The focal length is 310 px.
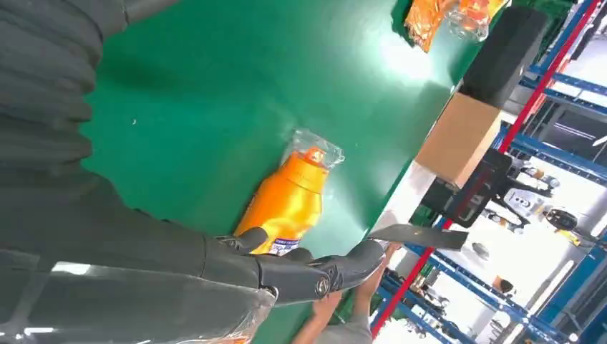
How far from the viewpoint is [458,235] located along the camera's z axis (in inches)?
35.65

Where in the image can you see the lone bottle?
(286, 204)

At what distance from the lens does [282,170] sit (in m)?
0.325

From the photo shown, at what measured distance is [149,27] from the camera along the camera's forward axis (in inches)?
7.42

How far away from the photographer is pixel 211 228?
0.329m
